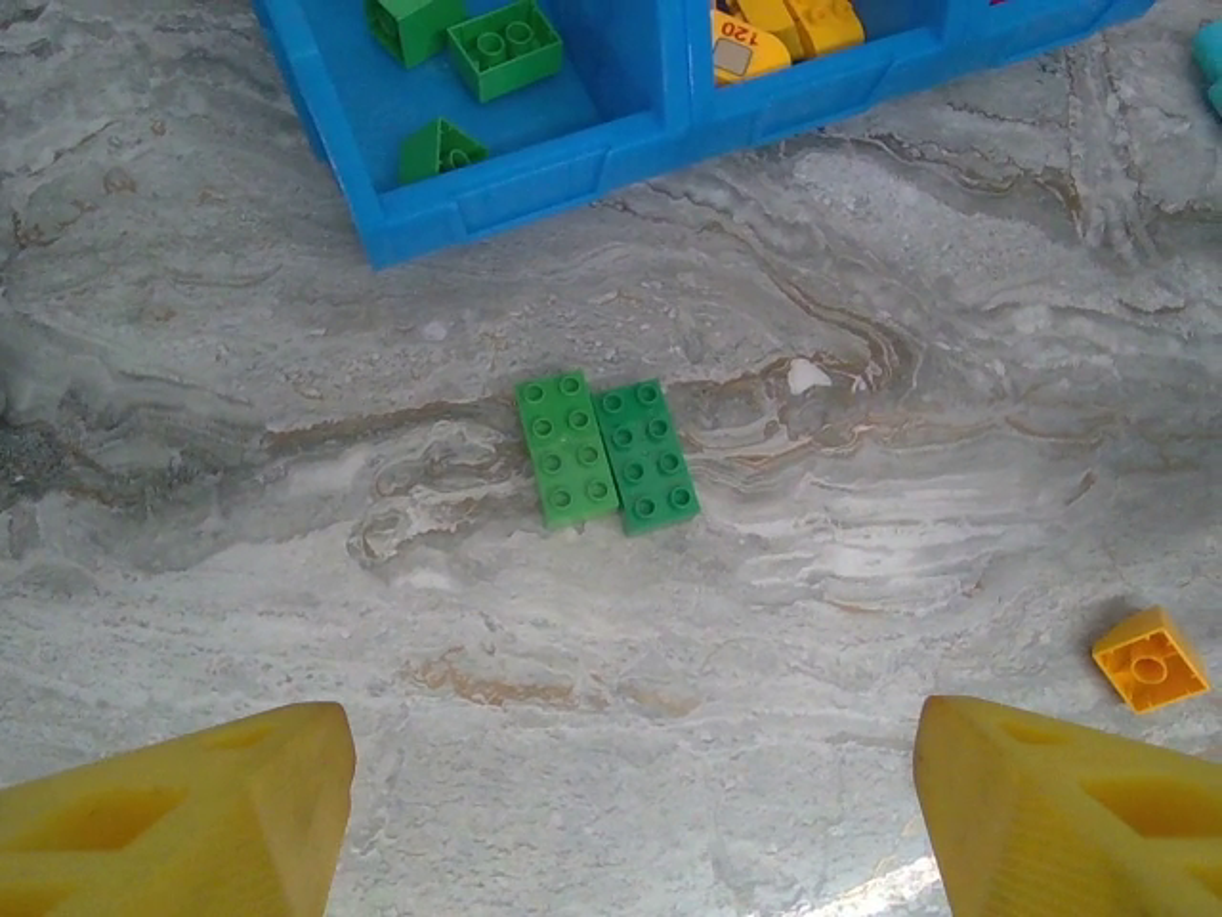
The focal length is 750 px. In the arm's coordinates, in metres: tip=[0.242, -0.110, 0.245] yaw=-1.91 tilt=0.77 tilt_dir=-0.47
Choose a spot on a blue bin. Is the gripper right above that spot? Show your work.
Blue bin: pixel (516, 182)
Spot straight below the gripper: (563, 713)
Error right in the image ≈ -0.028 m
Error up in the image ≈ 0.214 m
Image right, in the arm's axes = (cos(yaw), sin(yaw)) = (cos(-1.91), sin(-1.91)) = (-0.333, -0.943)
Image up, in the arm's axes = (-sin(yaw), cos(yaw)) = (0.943, -0.333)
Move = error right · image right + error up · image up = -0.028 · (-0.333, -0.943) + 0.214 · (0.943, -0.333) = (0.211, -0.045) m
New position = tip + move = (0.242, -0.110) + (0.211, -0.045) = (0.453, -0.155) m
Distance to move = √(0.211² + (-0.045)²) = 0.216 m
Lined up (within 0.02 m)? 0.216 ≥ 0.02, so no
